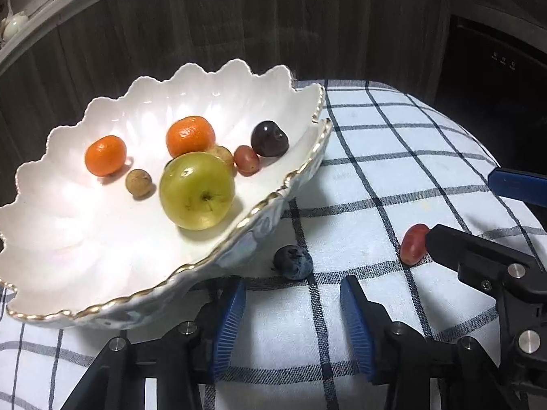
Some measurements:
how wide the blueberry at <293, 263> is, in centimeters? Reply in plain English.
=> To grasp the blueberry at <293, 263>, the gripper must open about 2.2 centimeters.
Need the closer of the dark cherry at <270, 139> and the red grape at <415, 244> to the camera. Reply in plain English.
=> Between the red grape at <415, 244> and the dark cherry at <270, 139>, the nearer to the camera turns out to be the red grape.
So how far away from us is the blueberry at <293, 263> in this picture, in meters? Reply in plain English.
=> The blueberry at <293, 263> lies at roughly 0.132 meters from the camera.
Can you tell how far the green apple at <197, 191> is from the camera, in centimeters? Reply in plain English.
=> From where the picture was taken, the green apple at <197, 191> is about 12.9 centimeters away.
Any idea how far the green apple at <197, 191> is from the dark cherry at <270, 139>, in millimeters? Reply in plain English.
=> Measured point to point, the green apple at <197, 191> and the dark cherry at <270, 139> are 69 millimeters apart.
